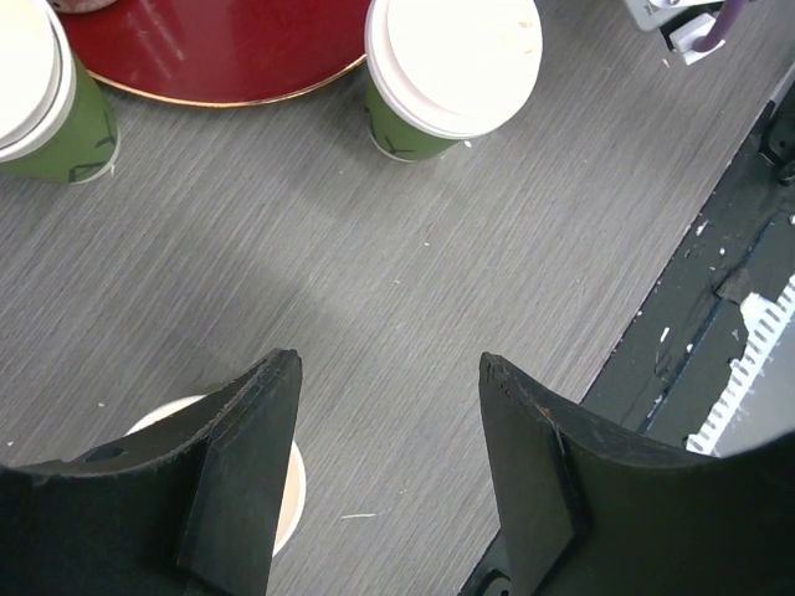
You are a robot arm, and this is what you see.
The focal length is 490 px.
Question: Quick check: fingertips to the green cup at (x=70, y=148), along the approach axis, how far? Report lengths in centimetres. Just the number.
Answer: 13.3

Question: What's the approach distance from the fingertips to the red tray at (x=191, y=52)? Report lengths in centimetres. Just the number.
Answer: 24.2

Question: With 23 cm more along my pointing direction, would I still be short of the round white plastic lid at (x=29, y=56)? Answer yes or no.
Answer: no

Question: am i left of the green cup at (x=70, y=148)
Answer yes or no.
Answer: no

